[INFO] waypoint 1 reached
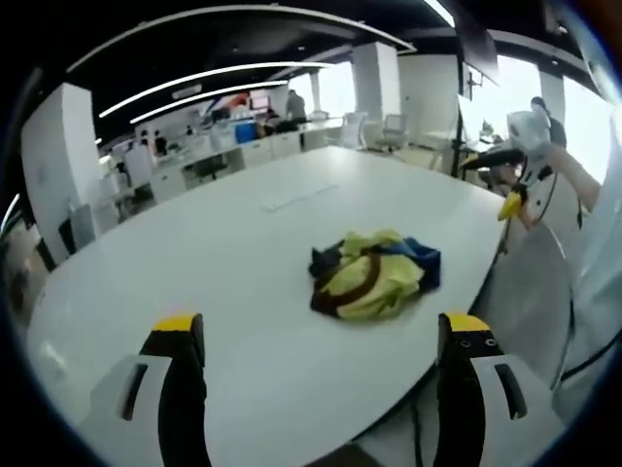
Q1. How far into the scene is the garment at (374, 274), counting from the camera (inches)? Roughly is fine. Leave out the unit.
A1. 12

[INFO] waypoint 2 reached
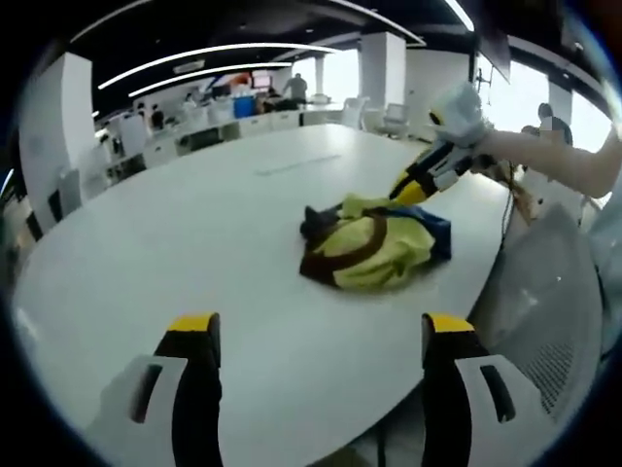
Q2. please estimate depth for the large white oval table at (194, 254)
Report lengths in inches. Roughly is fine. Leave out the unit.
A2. 12

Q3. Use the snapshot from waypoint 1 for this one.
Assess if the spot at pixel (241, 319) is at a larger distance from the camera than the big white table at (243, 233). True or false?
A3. false

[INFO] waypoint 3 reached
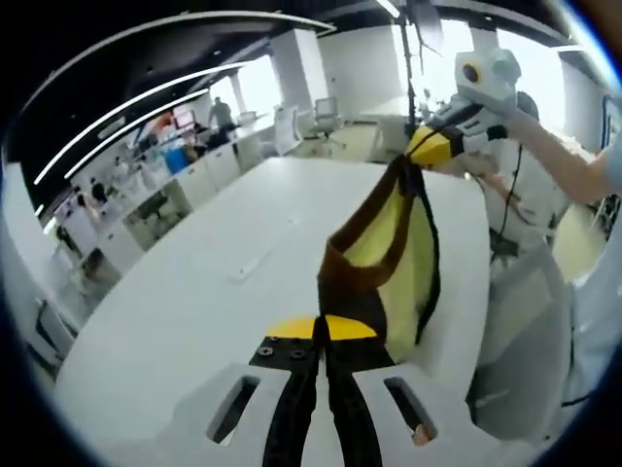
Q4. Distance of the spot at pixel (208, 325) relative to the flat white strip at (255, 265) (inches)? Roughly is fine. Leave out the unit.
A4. 8

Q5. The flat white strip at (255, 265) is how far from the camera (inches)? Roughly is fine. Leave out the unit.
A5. 21

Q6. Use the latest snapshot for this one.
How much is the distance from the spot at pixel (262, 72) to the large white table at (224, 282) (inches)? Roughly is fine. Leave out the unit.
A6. 264

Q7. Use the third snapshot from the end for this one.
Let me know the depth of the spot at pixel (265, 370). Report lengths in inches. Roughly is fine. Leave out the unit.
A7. 9

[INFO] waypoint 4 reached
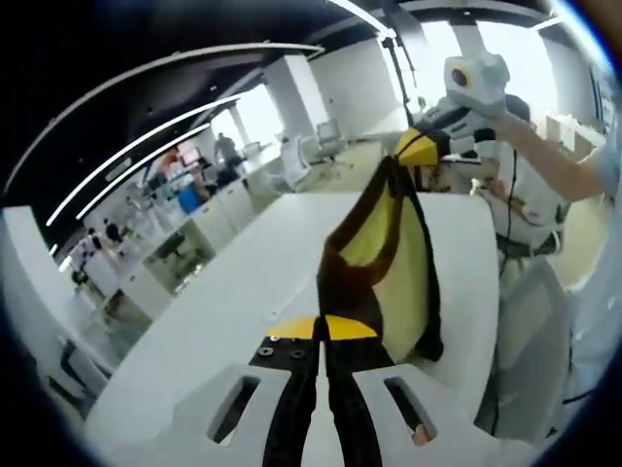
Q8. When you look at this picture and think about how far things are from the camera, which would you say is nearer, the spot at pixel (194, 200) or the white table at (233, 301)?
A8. white table at (233, 301)

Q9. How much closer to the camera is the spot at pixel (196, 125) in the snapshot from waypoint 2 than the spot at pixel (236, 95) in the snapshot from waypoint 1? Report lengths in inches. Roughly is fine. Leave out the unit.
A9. 204

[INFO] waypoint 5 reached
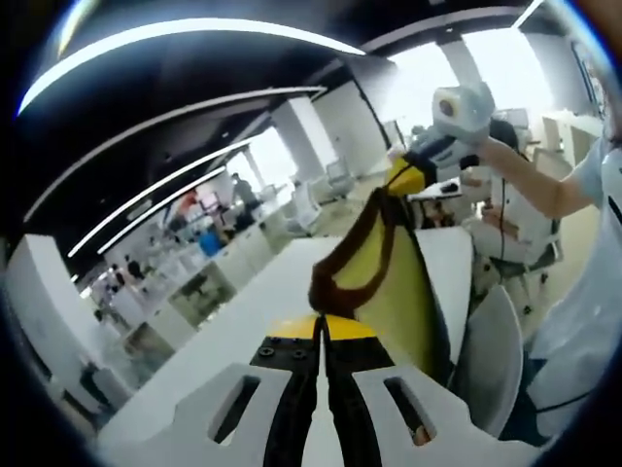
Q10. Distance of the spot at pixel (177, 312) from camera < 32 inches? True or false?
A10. false

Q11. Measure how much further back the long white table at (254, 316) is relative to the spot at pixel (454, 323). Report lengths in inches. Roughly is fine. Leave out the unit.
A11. 18

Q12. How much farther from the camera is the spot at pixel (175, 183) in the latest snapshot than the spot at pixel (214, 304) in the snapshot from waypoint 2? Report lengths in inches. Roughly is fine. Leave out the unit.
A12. 224

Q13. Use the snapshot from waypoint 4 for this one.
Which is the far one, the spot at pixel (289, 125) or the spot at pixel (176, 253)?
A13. spot at pixel (289, 125)

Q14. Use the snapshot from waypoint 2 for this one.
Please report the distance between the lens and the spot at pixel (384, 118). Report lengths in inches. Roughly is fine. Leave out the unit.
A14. 132

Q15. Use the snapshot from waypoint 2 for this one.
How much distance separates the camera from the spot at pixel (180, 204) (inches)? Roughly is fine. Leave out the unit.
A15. 17

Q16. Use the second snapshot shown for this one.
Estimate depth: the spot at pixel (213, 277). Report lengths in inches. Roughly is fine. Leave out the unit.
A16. 10

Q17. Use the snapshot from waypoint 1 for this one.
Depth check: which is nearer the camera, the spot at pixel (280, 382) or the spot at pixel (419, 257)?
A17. spot at pixel (280, 382)

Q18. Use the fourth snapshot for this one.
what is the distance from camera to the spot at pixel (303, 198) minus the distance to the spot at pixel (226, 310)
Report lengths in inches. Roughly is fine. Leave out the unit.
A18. 22

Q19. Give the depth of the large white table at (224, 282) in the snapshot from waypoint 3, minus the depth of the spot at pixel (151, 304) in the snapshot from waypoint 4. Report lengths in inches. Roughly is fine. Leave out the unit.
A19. -43

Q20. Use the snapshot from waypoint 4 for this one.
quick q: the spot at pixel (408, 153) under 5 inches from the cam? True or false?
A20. false

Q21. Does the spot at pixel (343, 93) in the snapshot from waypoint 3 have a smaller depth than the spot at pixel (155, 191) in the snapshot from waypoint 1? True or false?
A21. false

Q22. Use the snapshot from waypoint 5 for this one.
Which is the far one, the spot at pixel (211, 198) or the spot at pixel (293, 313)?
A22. spot at pixel (211, 198)

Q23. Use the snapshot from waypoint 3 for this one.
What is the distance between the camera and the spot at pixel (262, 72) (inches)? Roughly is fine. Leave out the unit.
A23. 190

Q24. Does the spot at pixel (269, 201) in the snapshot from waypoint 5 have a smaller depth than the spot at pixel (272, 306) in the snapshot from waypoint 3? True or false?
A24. false

